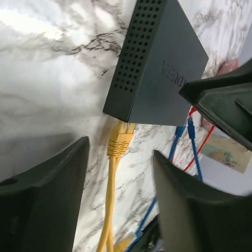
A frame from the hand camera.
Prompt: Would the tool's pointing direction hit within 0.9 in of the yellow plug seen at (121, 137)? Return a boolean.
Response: True

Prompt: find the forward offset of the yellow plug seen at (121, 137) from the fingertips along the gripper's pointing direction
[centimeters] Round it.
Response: It's 2 cm.

